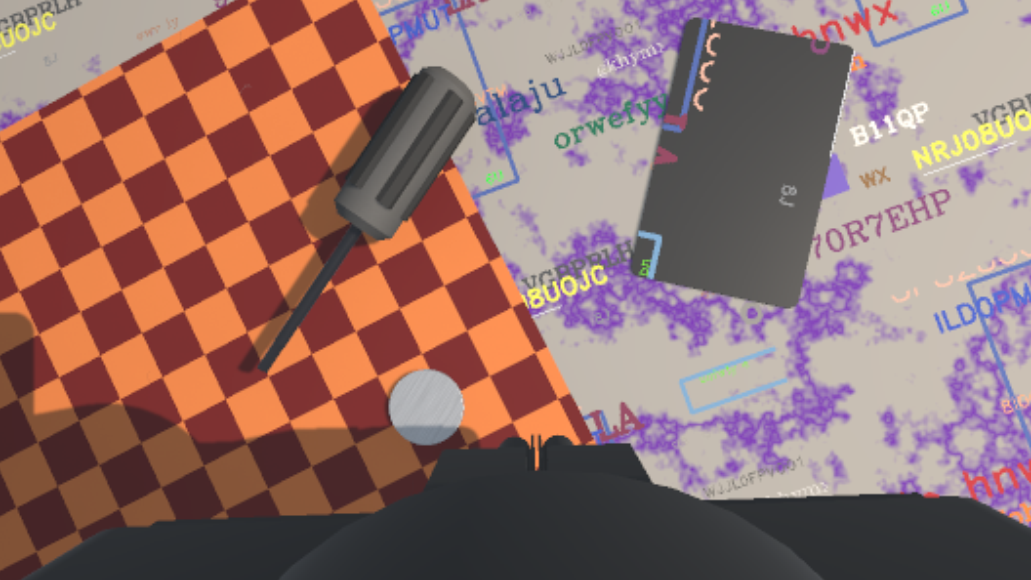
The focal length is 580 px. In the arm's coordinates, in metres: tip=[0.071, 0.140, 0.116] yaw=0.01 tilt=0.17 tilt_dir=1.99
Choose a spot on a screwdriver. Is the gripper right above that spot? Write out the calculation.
Screwdriver: pixel (393, 172)
Where the gripper would land: (542, 442)
Error right in the picture: about -0.040 m
Error up in the picture: about 0.084 m
Picture right, in the arm's axes = (cos(yaw), sin(yaw)) = (cos(0.01), sin(0.01)) = (1.000, 0.010)
Picture up, in the arm's axes = (-sin(yaw), cos(yaw)) = (-0.010, 1.000)
Move = error right * picture right + error up * picture up = -0.040 * (1.000, 0.010) + 0.084 * (-0.010, 1.000) = (-0.041, 0.084) m
New position = tip + move = (0.071, 0.140) + (-0.041, 0.084) = (0.030, 0.224) m
Distance to move = sqrt((-0.041)^2 + 0.084^2) = 0.093 m
Lined up (within 0.02 m)? 0.093 >= 0.02, so no
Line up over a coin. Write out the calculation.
Coin: pixel (426, 407)
Where the gripper would land: (542, 442)
Error right in the picture: about -0.038 m
Error up in the picture: about 0.012 m
Picture right, in the arm's axes = (cos(yaw), sin(yaw)) = (cos(0.01), sin(0.01)) = (1.000, 0.010)
Picture up, in the arm's axes = (-sin(yaw), cos(yaw)) = (-0.010, 1.000)
Move = error right * picture right + error up * picture up = -0.038 * (1.000, 0.010) + 0.012 * (-0.010, 1.000) = (-0.038, 0.012) m
New position = tip + move = (0.071, 0.140) + (-0.038, 0.012) = (0.033, 0.152) m
Distance to move = sqrt((-0.038)^2 + 0.012^2) = 0.040 m
Lined up to begin with (within 0.02 m)? 0.040 >= 0.02, so no
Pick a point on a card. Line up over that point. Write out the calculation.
Card: pixel (742, 161)
Where the gripper would land: (542, 442)
Error right in the picture: about 0.068 m
Error up in the picture: about 0.087 m
Picture right, in the arm's axes = (cos(yaw), sin(yaw)) = (cos(0.01), sin(0.01)) = (1.000, 0.010)
Picture up, in the arm's axes = (-sin(yaw), cos(yaw)) = (-0.010, 1.000)
Move = error right * picture right + error up * picture up = 0.068 * (1.000, 0.010) + 0.087 * (-0.010, 1.000) = (0.067, 0.088) m
New position = tip + move = (0.071, 0.140) + (0.067, 0.088) = (0.138, 0.228) m
Distance to move = sqrt(0.067^2 + 0.088^2) = 0.111 m
Lined up to begin with (within 0.02 m)? 0.111 >= 0.02, so no
